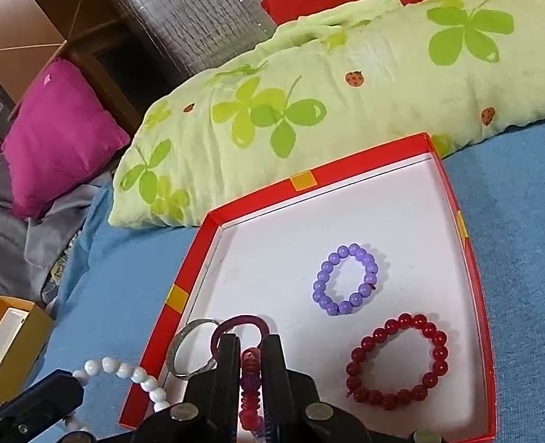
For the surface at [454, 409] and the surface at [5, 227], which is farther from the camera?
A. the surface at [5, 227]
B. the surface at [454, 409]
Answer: A
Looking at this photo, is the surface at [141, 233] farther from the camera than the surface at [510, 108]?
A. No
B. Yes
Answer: B
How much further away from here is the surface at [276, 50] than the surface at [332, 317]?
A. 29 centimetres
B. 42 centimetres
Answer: B
